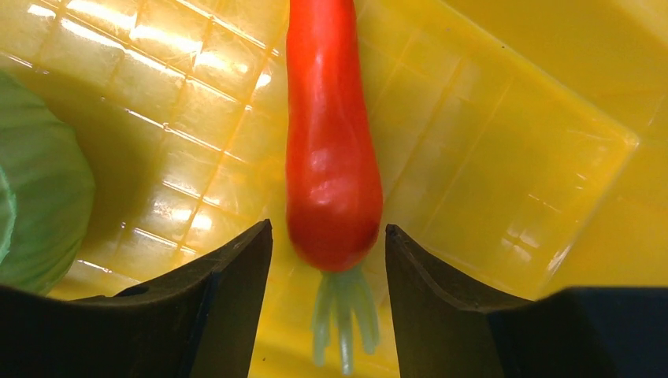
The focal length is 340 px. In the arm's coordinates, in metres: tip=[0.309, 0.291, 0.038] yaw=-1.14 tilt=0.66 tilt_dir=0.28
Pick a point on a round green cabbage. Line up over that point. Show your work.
Round green cabbage: at (35, 198)
Where the gripper would land: (326, 230)
Error right in the image ≈ -0.089 m
Error up in the image ≈ 0.026 m
Image right, in the arm's axes = (cos(yaw), sin(yaw)) = (cos(-1.14), sin(-1.14)) = (0.418, -0.909)
Image up, in the arm's axes = (-sin(yaw), cos(yaw)) = (0.909, 0.418)
Move = error right * image right + error up * image up = -0.089 * (0.418, -0.909) + 0.026 * (0.909, 0.418) = (-0.014, 0.092) m
Target = tip + move = (0.309, 0.291) + (-0.014, 0.092) = (0.295, 0.383) m
Distance to move = sqrt((-0.014)^2 + 0.092^2) = 0.093 m
Lined up before the move (within 0.02 m)? 0.093 >= 0.02, so no
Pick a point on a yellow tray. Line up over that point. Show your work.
Yellow tray: at (504, 157)
Where the gripper would land: (326, 230)
Error right in the image ≈ 0.097 m
Error up in the image ≈ 0.026 m
Image right, in the arm's axes = (cos(yaw), sin(yaw)) = (cos(-1.14), sin(-1.14)) = (0.418, -0.909)
Image up, in the arm's axes = (-sin(yaw), cos(yaw)) = (0.909, 0.418)
Move = error right * image right + error up * image up = 0.097 * (0.418, -0.909) + 0.026 * (0.909, 0.418) = (0.064, -0.077) m
Target = tip + move = (0.309, 0.291) + (0.064, -0.077) = (0.373, 0.214) m
Distance to move = sqrt(0.064^2 + (-0.077)^2) = 0.100 m
Lined up before the move (within 0.02 m)? 0.100 >= 0.02, so no
